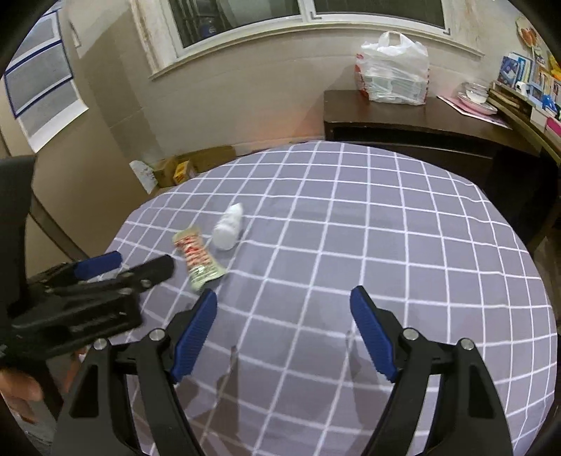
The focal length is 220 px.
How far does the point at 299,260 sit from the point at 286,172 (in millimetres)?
136

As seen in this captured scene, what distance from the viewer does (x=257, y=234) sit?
0.22m

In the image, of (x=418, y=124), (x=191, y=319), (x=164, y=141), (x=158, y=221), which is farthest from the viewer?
(x=164, y=141)

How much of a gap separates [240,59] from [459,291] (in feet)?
3.47

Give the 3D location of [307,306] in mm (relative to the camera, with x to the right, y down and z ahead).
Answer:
(19, 55, 158)

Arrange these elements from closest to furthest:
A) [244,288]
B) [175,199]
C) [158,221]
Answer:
[244,288] < [158,221] < [175,199]

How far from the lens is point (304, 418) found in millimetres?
104

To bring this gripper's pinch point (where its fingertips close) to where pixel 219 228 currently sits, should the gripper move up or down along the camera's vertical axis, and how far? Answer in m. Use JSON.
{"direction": "up", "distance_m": 0.042}

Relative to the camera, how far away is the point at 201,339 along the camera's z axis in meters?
0.09

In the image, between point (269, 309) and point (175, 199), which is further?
point (175, 199)

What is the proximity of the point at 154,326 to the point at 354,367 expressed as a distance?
0.17 meters

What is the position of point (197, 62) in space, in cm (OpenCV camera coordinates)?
(-39.7, -80.9, 72.3)

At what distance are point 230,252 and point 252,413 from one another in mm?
146

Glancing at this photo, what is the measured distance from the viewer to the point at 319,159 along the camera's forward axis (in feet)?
0.93

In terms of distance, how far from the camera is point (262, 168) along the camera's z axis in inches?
11.51

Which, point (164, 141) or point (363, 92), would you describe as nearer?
point (363, 92)

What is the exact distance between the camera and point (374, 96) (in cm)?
58.6

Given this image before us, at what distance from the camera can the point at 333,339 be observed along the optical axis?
13.8 centimetres

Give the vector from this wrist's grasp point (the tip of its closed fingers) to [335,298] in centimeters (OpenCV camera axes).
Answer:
(4.0, 1.2, 2.8)

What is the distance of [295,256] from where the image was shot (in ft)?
0.62

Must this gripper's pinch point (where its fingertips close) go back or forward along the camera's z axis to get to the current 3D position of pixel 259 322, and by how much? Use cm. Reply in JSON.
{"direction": "forward", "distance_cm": 2.7}

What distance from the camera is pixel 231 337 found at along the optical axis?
5.97 inches

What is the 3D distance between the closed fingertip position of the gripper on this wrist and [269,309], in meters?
0.04

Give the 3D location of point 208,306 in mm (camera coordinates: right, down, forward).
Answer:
(-36, 35, 98)

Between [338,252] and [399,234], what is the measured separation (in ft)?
0.21

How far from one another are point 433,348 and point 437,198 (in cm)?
20.2

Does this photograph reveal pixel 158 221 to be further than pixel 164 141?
No
